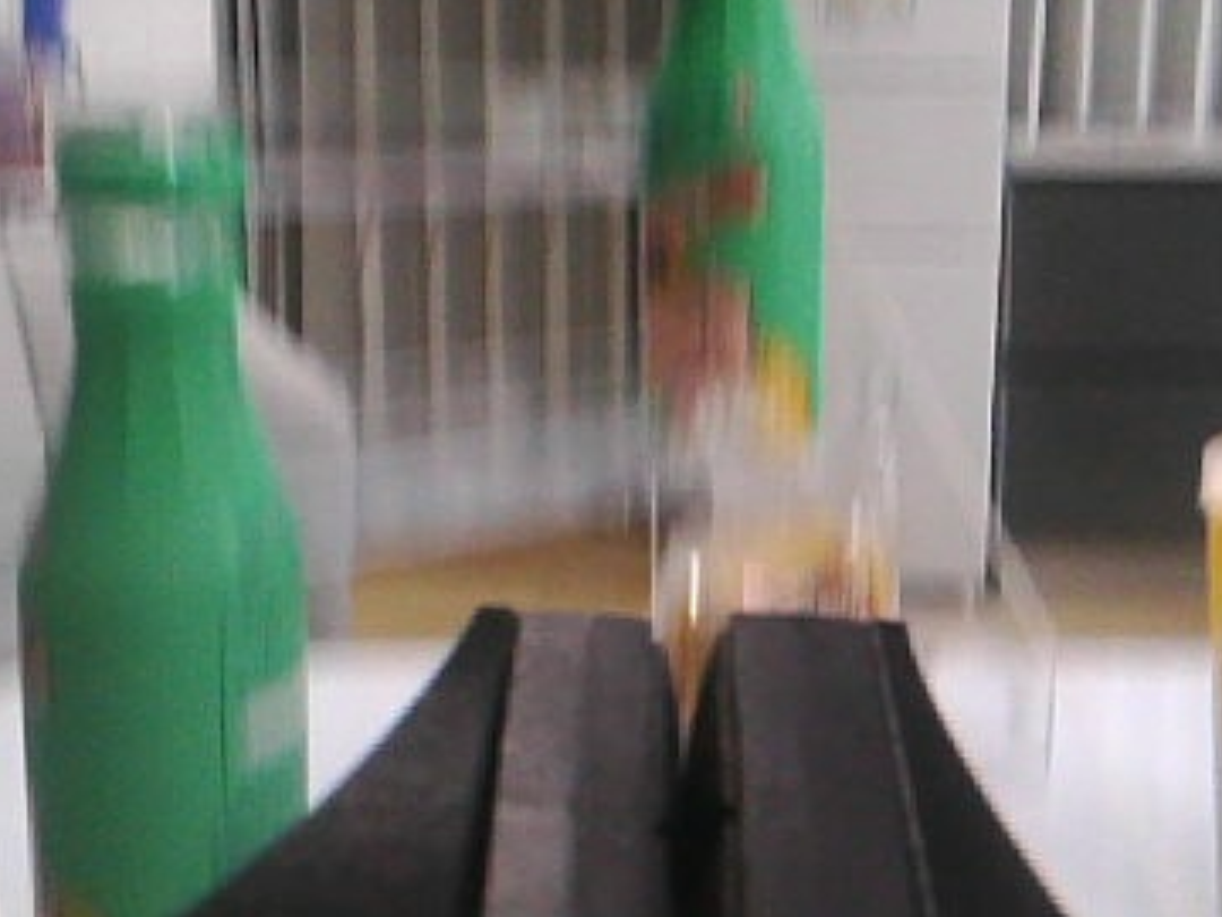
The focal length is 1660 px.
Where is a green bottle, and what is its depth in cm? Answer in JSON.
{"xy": [164, 568], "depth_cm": 37.8}
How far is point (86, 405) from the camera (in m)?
0.38
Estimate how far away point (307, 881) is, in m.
0.08
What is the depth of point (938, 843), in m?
0.09
